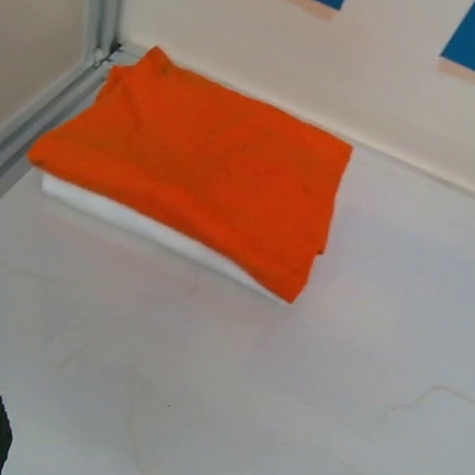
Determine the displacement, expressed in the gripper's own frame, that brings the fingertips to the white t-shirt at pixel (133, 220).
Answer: 0.088m to the left, then 0.089m down, then 0.297m forward
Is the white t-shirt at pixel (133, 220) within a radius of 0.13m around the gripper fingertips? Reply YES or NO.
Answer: NO
